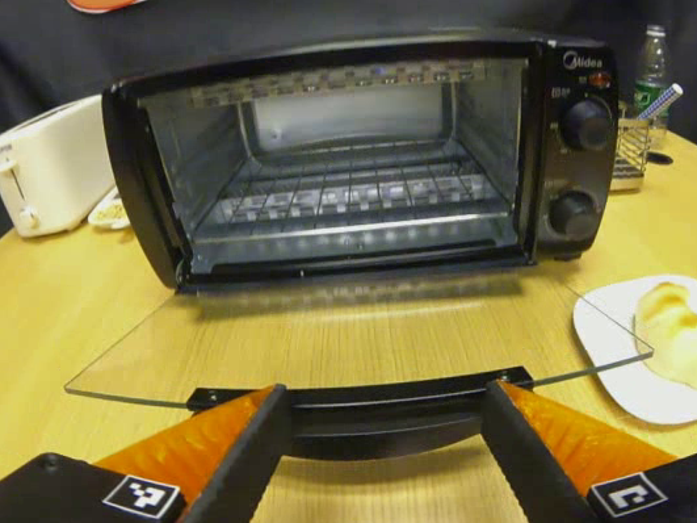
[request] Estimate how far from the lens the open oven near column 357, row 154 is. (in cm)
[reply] Roughly 44cm.
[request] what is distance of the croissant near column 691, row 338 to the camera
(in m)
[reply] Roughly 0.18m.
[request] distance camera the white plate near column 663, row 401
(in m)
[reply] Roughly 0.17m.
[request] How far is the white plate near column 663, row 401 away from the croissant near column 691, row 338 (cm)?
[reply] Roughly 5cm.
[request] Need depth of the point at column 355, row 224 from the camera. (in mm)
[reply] Roughly 305mm.
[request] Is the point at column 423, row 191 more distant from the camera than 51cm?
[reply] No.
